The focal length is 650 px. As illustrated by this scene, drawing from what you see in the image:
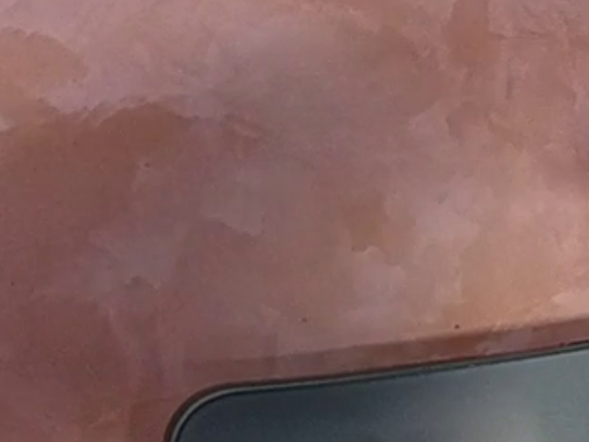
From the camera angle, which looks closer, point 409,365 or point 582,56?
point 409,365

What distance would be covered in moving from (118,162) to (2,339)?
0.036 meters

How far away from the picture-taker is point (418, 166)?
128 millimetres

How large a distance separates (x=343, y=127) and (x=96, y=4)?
0.053m

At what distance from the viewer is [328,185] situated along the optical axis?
12.1 cm

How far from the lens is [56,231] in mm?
104

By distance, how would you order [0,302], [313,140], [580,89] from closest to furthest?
[0,302], [313,140], [580,89]

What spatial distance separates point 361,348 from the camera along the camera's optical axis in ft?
0.387

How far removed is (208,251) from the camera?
0.112m

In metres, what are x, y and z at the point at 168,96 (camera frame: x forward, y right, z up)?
(0.115, -0.023, 0.022)

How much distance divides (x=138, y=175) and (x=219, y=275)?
0.073 feet

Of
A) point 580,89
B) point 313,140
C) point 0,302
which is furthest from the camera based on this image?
point 580,89

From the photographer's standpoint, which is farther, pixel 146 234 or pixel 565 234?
pixel 565 234

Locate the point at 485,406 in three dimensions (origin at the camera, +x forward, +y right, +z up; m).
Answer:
(0.117, 0.036, -0.035)

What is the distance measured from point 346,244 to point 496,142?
0.043 meters

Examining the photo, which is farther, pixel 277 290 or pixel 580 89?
pixel 580 89

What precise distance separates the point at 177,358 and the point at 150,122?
4.1cm

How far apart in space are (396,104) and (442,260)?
3.3cm

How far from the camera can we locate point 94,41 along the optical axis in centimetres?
11.2

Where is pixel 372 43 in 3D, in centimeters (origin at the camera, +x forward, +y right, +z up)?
(13.0, 1.6, 3.7)

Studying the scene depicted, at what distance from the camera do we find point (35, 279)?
102 millimetres

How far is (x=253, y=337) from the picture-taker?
0.112 metres

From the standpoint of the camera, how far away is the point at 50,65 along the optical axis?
10.8cm
